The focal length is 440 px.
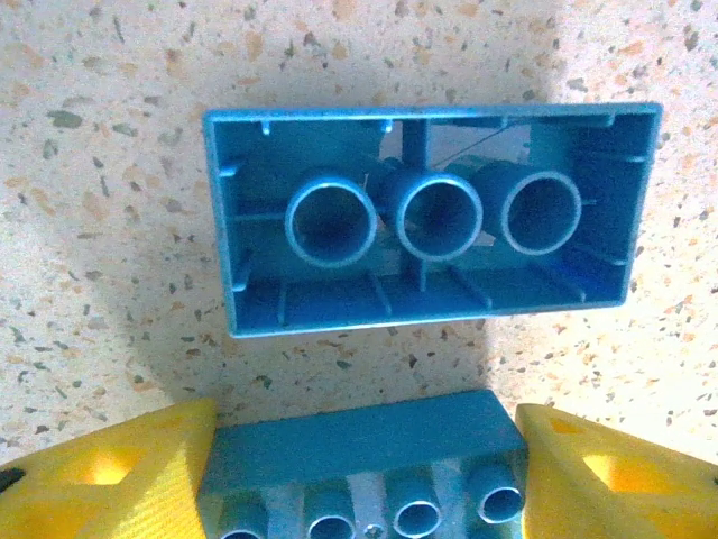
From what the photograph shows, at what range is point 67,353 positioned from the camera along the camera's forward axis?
0.086 meters

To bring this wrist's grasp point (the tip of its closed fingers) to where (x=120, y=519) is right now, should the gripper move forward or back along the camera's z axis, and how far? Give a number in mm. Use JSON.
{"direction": "back", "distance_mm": 36}

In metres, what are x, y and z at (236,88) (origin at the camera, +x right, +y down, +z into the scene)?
(-0.021, -0.031, 0.075)

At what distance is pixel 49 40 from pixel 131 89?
13 mm

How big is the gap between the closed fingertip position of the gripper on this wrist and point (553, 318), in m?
0.049

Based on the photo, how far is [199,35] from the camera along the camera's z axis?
0.235ft

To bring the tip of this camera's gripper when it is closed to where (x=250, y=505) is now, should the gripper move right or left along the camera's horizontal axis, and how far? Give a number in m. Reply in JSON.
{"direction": "left", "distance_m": 0.021}

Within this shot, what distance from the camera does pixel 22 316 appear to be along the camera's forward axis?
8.2 centimetres

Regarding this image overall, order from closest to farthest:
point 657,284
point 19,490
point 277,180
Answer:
1. point 19,490
2. point 277,180
3. point 657,284

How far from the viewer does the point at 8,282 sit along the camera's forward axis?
0.262 ft

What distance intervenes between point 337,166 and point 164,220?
3.3cm

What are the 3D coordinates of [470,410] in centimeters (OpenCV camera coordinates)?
(2.4, 3.1, 9.5)

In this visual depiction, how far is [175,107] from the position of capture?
7.5 cm

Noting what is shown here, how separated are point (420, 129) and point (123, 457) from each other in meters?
0.072

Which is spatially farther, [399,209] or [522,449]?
[522,449]

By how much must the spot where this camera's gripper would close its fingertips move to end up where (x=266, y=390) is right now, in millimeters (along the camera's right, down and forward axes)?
(-21, -8, 1)

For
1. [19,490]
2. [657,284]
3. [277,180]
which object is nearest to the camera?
[19,490]

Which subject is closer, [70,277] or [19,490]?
[19,490]

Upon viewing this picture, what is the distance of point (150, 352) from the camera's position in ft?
0.289

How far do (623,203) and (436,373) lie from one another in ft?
0.170

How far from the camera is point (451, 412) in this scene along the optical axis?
94 mm

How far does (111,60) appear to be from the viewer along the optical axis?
0.233 feet

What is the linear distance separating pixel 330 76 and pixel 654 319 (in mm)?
92

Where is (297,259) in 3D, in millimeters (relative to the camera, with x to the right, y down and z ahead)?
(-11, -2, 82)

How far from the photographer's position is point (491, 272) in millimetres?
84

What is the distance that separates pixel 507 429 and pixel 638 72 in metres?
0.075

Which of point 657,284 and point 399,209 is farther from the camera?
point 657,284
